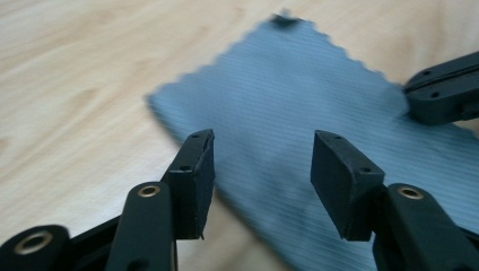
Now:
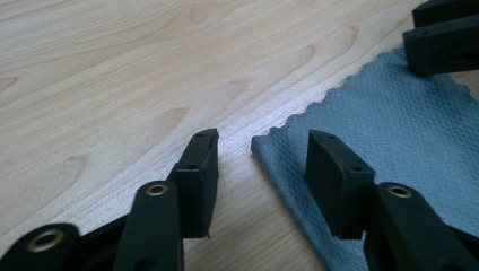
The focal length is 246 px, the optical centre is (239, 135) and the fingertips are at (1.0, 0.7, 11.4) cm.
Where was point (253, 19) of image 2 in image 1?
[156, 14]
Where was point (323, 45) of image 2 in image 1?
[214, 25]
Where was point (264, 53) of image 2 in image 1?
[164, 38]
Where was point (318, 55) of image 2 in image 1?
[209, 33]
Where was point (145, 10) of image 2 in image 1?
[60, 19]
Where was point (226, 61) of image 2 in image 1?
[131, 48]
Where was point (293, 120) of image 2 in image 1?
[186, 77]
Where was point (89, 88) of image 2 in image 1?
[10, 86]
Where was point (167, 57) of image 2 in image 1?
[81, 53]
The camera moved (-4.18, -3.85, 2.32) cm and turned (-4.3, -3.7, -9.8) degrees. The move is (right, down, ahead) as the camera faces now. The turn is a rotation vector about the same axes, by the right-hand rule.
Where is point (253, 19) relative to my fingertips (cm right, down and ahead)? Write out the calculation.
In image 1: (156, 14)
Lens distortion: small
Corrected for the turn = (156, 14) rotated by (4.3, 3.7, 9.8) degrees = (194, -19)
Disparity in x = 194 − 253 = -59 px
Pixels from centre = 194 − 239 = -45 px
Depth = (focal length × move right − pixels from centre × move ahead) / disparity = (246 × (-4.18) − (-45) × 2.32) / (-59) = (-1028.28 − (-104.4)) / (-59) = -923.88 / (-59) = 15.7 cm
Right of the camera = (x − centre x) × depth / focal length = (253 − 239) × 15.7 / 246 = 0.9 cm
Down from the camera = (y − centre y) × depth / focal length = (19 − 135) × 15.7 / 246 = -7.4 cm
Offset = (right, down, depth) − fingertips = (0.9, -7.4, 15.7) − (1.0, 0.7, 11.4) = (-0.1, -8.1, 4.3) cm
If I closed now, would that point be between the fingertips? no
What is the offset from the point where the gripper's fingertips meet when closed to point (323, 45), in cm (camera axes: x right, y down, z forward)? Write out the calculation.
In image 1: (214, 25)
Lens distortion: small
Corrected for the turn = (214, 25) rotated by (4.3, 3.7, 9.8) degrees = (251, 1)
Disparity in x = 251 − 323 = -72 px
Pixels from centre = 251 − 239 = 12 px
Depth = (focal length × move right − pixels from centre × move ahead) / disparity = (246 × (-4.18) − 12 × 2.32) / (-72) = (-1028.28 − 27.84) / (-72) = -1056.12 / (-72) = 14.7 cm
Right of the camera = (x − centre x) × depth / focal length = (323 − 239) × 14.7 / 246 = 5.0 cm
Down from the camera = (y − centre y) × depth / focal length = (45 − 135) × 14.7 / 246 = -5.4 cm
Offset = (right, down, depth) − fingertips = (5.0, -5.4, 14.7) − (1.0, 0.7, 11.4) = (4.0, -6.1, 3.3) cm
If I closed now, would that point be between the fingertips? no
